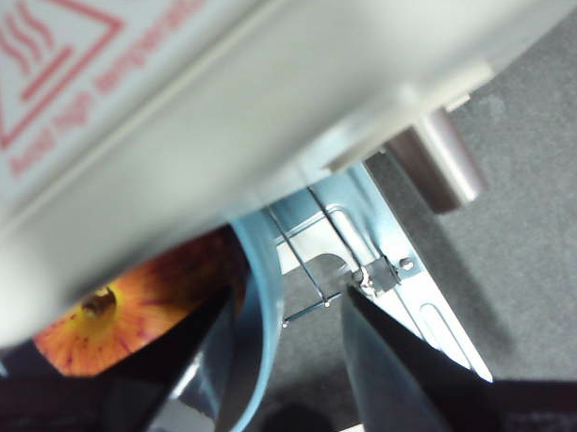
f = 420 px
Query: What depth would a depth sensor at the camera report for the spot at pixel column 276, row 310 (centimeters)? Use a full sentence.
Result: The distance from the camera to the spot at pixel column 276, row 310 is 13.3 centimeters.
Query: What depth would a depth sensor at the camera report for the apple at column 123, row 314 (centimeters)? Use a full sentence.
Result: The distance from the camera to the apple at column 123, row 314 is 12.7 centimeters.
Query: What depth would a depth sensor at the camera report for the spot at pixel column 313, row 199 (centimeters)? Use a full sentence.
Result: The distance from the camera to the spot at pixel column 313, row 199 is 21.3 centimeters.
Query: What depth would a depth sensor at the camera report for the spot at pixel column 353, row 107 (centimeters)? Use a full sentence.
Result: The distance from the camera to the spot at pixel column 353, row 107 is 4.3 centimeters.
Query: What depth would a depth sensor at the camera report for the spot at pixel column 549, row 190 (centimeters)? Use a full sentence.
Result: The distance from the camera to the spot at pixel column 549, row 190 is 21.3 centimeters.
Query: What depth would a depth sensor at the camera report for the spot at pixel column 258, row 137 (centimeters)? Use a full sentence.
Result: The distance from the camera to the spot at pixel column 258, row 137 is 4.4 centimeters.
